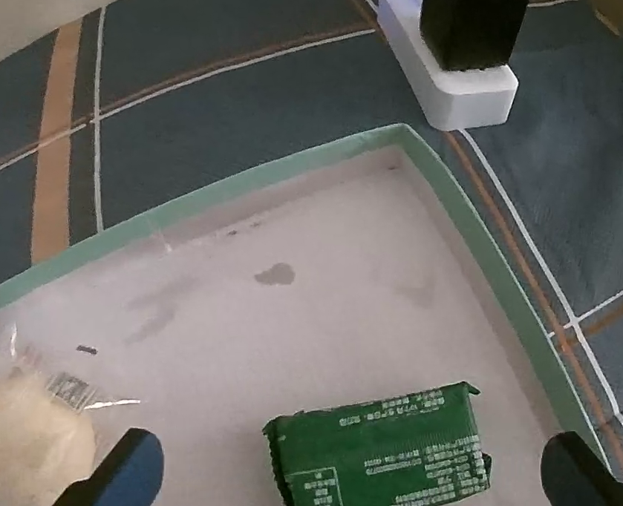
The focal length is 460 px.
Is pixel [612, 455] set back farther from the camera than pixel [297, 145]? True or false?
false
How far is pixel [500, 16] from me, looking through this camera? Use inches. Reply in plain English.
Roughly 7.2 in.
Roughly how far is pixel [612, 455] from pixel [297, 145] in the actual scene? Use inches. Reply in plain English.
Best guess: 8.5 in.
